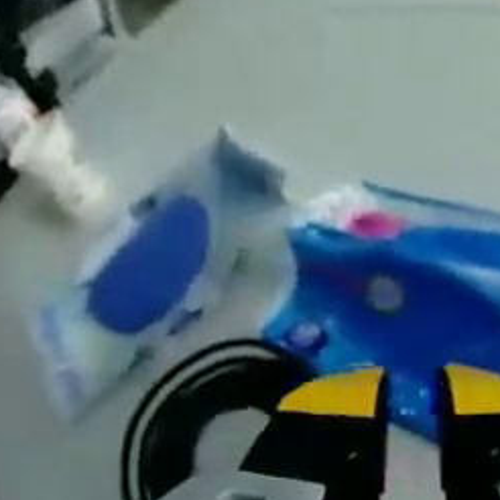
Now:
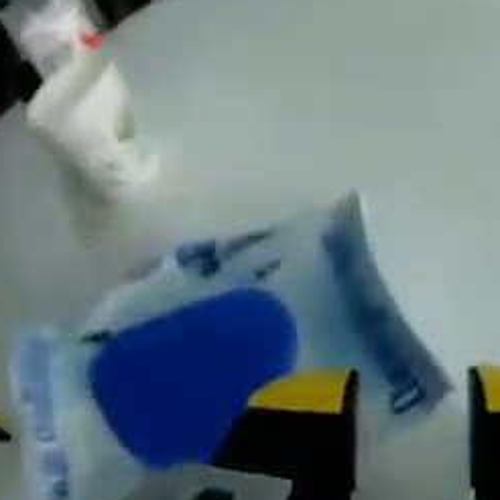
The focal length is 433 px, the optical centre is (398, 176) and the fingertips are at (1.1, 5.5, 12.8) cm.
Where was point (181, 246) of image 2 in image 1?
[131, 206]
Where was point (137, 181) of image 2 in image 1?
[92, 196]
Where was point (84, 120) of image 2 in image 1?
[48, 153]
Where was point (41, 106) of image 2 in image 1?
[16, 159]
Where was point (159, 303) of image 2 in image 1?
[123, 239]
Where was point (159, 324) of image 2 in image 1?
[126, 247]
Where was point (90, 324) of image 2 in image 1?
[79, 278]
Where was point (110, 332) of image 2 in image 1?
[94, 275]
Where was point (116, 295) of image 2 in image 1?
[93, 253]
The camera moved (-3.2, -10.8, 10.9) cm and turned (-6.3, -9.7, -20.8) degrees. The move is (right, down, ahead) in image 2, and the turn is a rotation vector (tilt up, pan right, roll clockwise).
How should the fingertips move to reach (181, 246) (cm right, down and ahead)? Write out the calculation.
In image 1: (131, 206)
Lens distortion: too large to triangulate
Estimated depth ~ 19.9 cm
Right of the camera ~ -11.1 cm
Down from the camera ~ 3.6 cm
Offset = (right, down, depth) - fingertips = (-11.1, 3.6, 19.9) - (1.1, 5.5, 12.8) = (-12.2, -1.9, 7.1) cm
If I closed now, would that point be between the fingertips? no
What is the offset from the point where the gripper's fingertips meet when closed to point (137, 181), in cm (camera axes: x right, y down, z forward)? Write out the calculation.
In image 1: (92, 196)
Lens distortion: too large to triangulate
Estimated depth ~ 23.4 cm
Right of the camera ~ -16.3 cm
Down from the camera ~ 0.3 cm
Offset = (right, down, depth) - fingertips = (-16.3, 0.3, 23.4) - (1.1, 5.5, 12.8) = (-17.4, -5.2, 10.6) cm
If I closed now, would that point be between the fingertips? no
